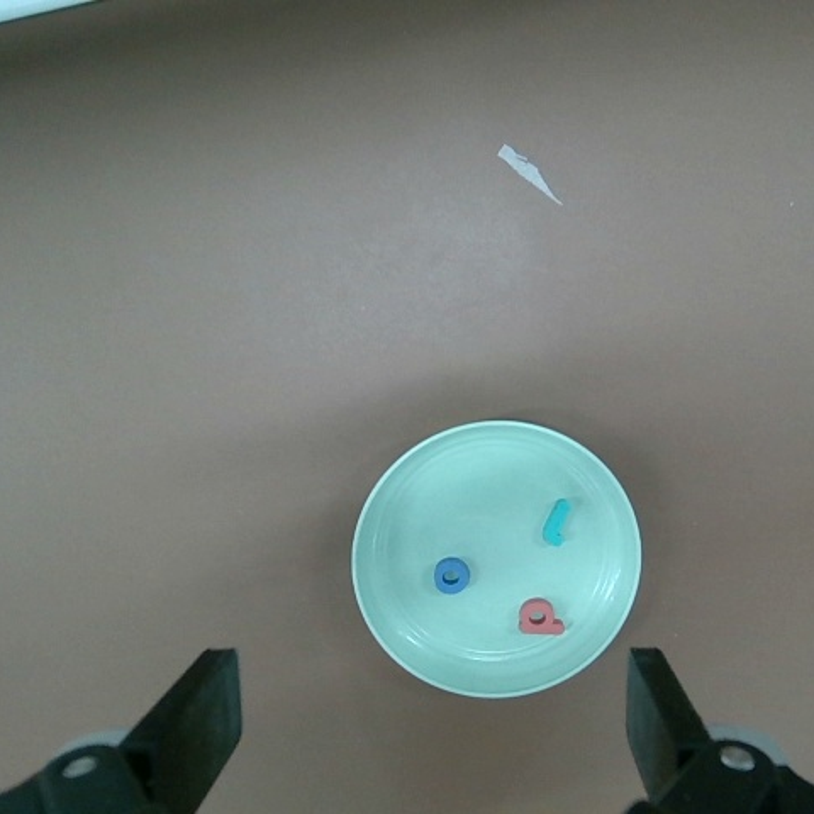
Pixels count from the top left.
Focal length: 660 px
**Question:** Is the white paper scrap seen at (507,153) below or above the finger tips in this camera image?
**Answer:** Above.

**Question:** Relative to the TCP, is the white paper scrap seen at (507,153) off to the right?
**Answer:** yes

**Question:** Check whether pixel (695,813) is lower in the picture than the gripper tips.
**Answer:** Yes.

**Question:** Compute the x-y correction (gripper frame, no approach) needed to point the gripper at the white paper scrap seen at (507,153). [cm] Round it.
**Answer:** 3 centimeters right, then 21 centimeters up.

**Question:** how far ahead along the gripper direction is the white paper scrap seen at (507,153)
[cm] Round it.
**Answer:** 30 centimeters forward.

